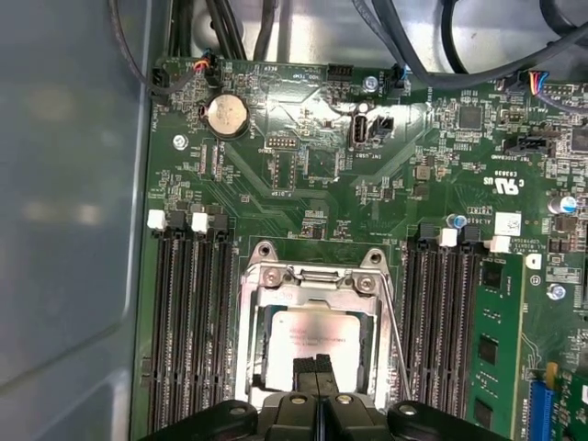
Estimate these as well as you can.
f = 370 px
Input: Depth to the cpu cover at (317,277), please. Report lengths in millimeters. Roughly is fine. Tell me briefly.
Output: The depth is 178mm.
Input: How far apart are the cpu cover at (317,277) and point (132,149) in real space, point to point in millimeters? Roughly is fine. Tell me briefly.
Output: ~109mm
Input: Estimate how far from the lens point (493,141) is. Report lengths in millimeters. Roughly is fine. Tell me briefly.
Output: Estimated at 184mm.
